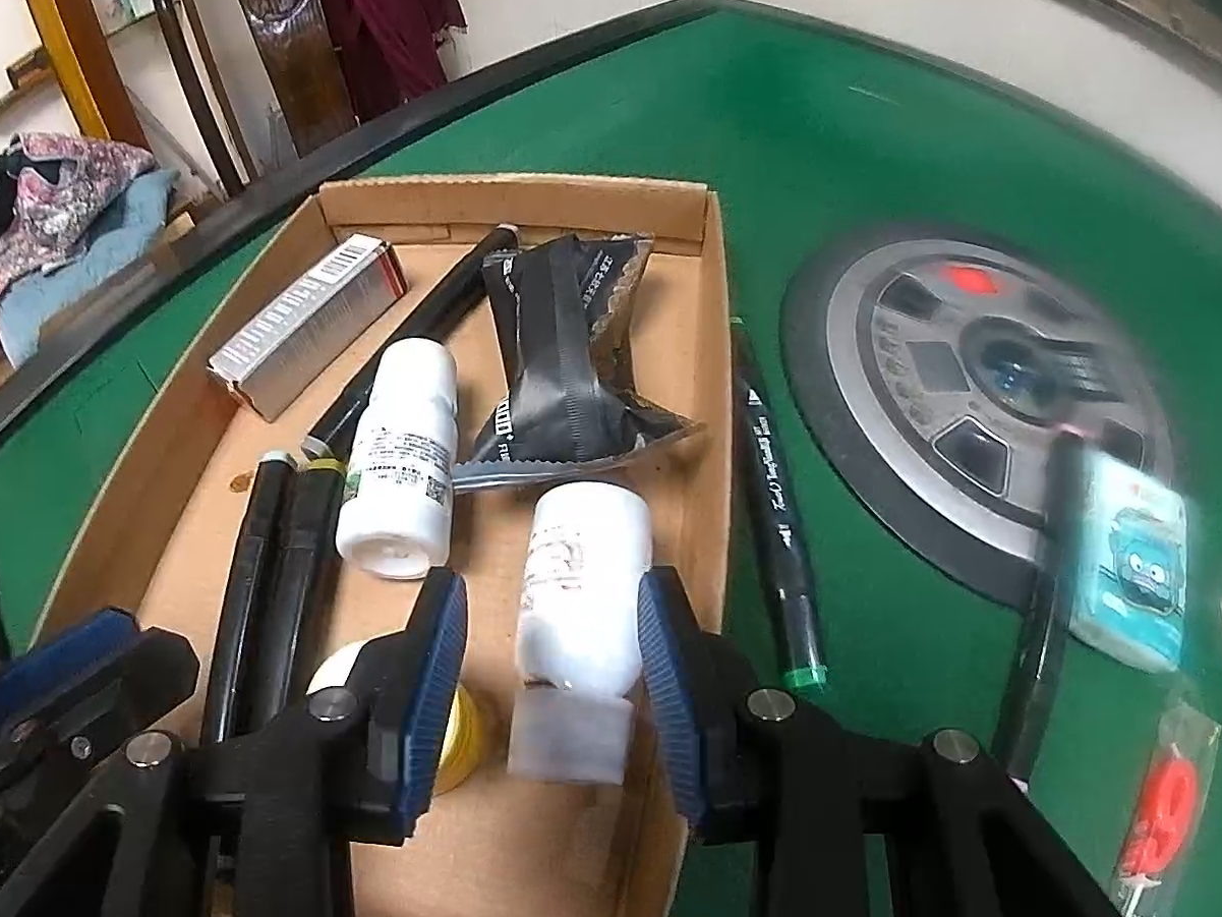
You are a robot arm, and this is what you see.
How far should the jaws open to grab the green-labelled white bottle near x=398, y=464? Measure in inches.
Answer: 1.2 in
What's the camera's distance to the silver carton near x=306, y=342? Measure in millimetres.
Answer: 236 mm
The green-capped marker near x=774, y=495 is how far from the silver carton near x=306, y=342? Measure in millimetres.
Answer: 182 mm
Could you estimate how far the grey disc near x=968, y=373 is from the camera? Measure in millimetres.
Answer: 218 mm
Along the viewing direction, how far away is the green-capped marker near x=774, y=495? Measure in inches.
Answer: 7.1 in
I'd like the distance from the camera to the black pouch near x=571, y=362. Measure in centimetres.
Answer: 17.8 cm
